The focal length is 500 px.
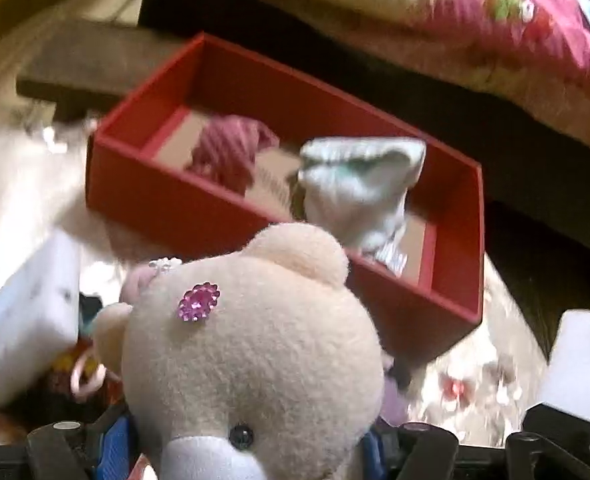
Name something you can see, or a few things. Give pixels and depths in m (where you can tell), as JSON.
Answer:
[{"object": "red box", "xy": [287, 212]}, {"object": "pale cloth", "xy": [357, 185], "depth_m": 0.375}]

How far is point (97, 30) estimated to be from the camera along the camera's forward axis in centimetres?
51.1

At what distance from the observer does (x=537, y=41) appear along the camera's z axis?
0.528 m

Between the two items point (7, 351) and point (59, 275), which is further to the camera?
point (59, 275)

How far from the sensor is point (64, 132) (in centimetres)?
38.0

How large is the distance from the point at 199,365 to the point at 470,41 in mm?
565

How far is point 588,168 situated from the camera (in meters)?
0.664

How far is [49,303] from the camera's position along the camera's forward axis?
0.649 ft

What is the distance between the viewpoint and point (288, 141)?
46.8 cm

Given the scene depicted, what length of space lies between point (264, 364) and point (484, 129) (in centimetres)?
63.6

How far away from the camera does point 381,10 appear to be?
0.517 m

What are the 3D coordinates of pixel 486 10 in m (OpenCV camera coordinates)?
(0.228, -0.271, 0.512)

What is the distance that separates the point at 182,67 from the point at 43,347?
0.950ft

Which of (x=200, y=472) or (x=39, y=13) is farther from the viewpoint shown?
(x=39, y=13)

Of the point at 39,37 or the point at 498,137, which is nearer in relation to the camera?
the point at 498,137

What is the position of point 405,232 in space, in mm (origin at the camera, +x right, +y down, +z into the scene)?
(100, -8, 445)

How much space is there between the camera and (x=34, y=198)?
32.7 centimetres

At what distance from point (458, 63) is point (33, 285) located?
1.785 ft
